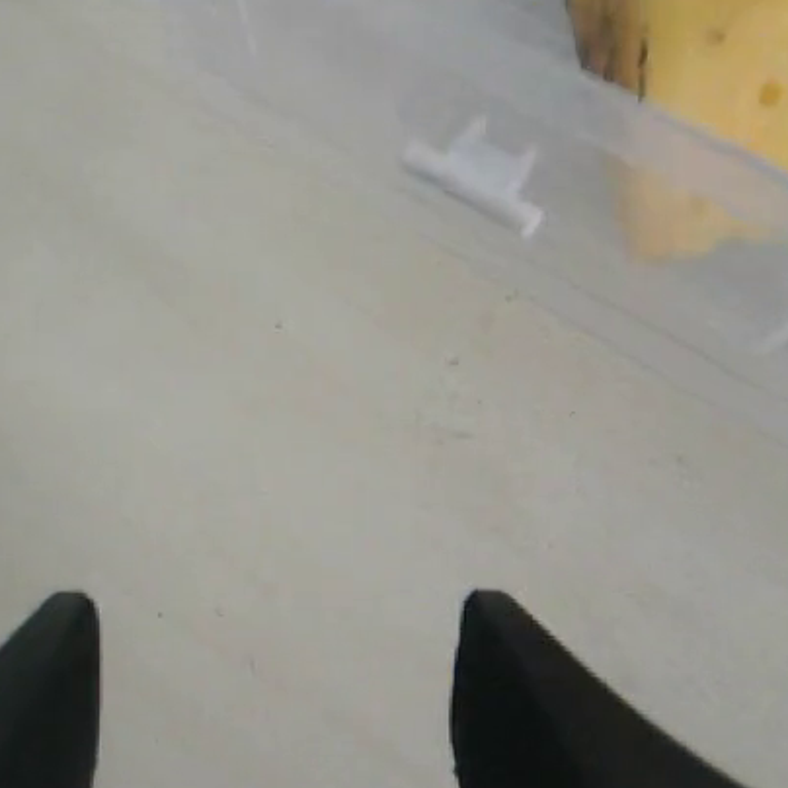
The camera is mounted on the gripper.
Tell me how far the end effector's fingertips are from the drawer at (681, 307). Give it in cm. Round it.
I'd put it at 30 cm.

